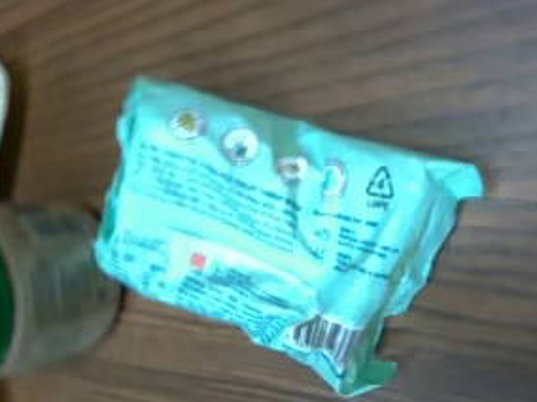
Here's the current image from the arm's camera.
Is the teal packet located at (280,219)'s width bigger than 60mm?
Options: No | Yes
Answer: Yes
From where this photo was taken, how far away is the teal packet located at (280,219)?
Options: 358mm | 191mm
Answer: 191mm
